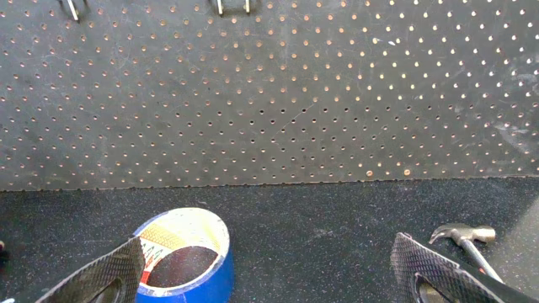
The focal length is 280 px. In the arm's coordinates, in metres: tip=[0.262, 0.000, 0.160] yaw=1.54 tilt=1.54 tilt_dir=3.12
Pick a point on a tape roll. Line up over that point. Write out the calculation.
Tape roll: pixel (186, 228)
Going straight down, the gripper lands: below the picture
Offset right in the picture ≈ -0.091 m
Offset up in the picture ≈ 0.134 m
Picture right, in the arm's axes = (cos(yaw), sin(yaw)) = (cos(1.54), sin(1.54)) = (0.031, 1.000)
Picture up, in the arm's axes = (-sin(yaw), cos(yaw)) = (-1.000, 0.031)
Move = offset right * picture right + offset up * picture up = -0.091 * (0.031, 1.000) + 0.134 * (-1.000, 0.031) = (-0.137, -0.087) m
New position = tip + move = (0.262, 0.000) + (-0.137, -0.087) = (0.125, -0.087) m
Distance to move = sqrt((-0.137)^2 + (-0.087)^2) = 0.162 m
Lined up to begin with (within 0.02 m)? 0.162 >= 0.02, so no
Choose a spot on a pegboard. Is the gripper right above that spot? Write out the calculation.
Pegboard: pixel (165, 93)
Going straight down, the gripper lands: below the picture
Offset right in the picture ≈ -0.130 m
Offset up in the picture ≈ 0.249 m
Picture right, in the arm's axes = (cos(yaw), sin(yaw)) = (cos(1.54), sin(1.54)) = (0.031, 1.000)
Picture up, in the arm's axes = (-sin(yaw), cos(yaw)) = (-1.000, 0.031)
Move = offset right * picture right + offset up * picture up = -0.130 * (0.031, 1.000) + 0.249 * (-1.000, 0.031) = (-0.253, -0.122) m
New position = tip + move = (0.262, 0.000) + (-0.253, -0.122) = (0.009, -0.122) m
Distance to move = sqrt((-0.253)^2 + (-0.122)^2) = 0.281 m
Lined up (within 0.02 m)? 0.281 >= 0.02, so no
